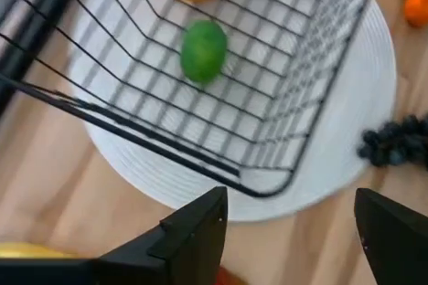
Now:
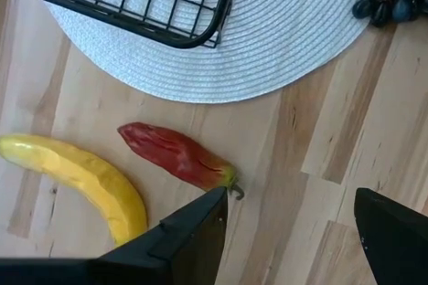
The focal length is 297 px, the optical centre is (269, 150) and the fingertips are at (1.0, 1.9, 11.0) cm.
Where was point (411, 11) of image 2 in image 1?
[403, 159]
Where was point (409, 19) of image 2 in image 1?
[400, 164]
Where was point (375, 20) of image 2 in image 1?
[375, 160]
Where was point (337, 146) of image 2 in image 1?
[343, 267]
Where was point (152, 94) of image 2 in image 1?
[172, 207]
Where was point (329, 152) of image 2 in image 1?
[336, 272]
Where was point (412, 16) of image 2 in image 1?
[403, 162]
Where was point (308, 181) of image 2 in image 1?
out of view
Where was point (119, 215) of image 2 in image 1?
out of view
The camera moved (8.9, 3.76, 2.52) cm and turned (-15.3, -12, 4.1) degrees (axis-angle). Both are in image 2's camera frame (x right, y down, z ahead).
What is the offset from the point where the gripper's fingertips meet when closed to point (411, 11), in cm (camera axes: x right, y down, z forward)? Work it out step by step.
Match in image 1: (403, 159)
Lens distortion: small
Without the rotation = (403, 159) rotated by (15.3, 12, -4.1) degrees = (491, 60)
Shift in x = 491 - 411 = 80 px
Pixels from centre = 491 - 269 = 222 px
Depth = (focal length · move right - pixels from centre · move ahead) / shift = (297 · 8.9 - 222 · 2.52) / 80 = (2643.3 - 559.44) / 80 = 2083.86 / 80 = 26.0 cm
Right of the camera = (x - centre x) · depth / focal length = (411 - 269) · 26.0 / 297 = 12.4 cm
Down from the camera = (y - centre y) · depth / focal length = (11 - 150) · 26.0 / 297 = -12.2 cm
From the fingertips = (right, down, depth) - fingertips = (12.4, -12.2, 26.0) - (1.0, 1.9, 11.0) = (11.4, -14.1, 15.0) cm
If I closed now, would that point be between the fingertips? no
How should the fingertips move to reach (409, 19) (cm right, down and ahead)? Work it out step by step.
Match in image 1: (400, 164)
Lens distortion: small
Without the rotation = (400, 164) rotated by (15.3, 12, -4.1) degrees = (487, 66)
Shift in x = 487 - 409 = 78 px
Pixels from centre = 487 - 269 = 218 px
Depth = (focal length · move right - pixels from centre · move ahead) / shift = (297 · 8.9 - 218 · 2.52) / 78 = (2643.3 - 549.36) / 78 = 2093.94 / 78 = 26.8 cm
Right of the camera ≈ 12.7 cm
Down from the camera ≈ -12.0 cm
From the fingertips = (right, down, depth) - fingertips = (12.7, -12.0, 26.8) - (1.0, 1.9, 11.0) = (11.7, -13.9, 15.8) cm
If I closed now, would that point be between the fingertips? no
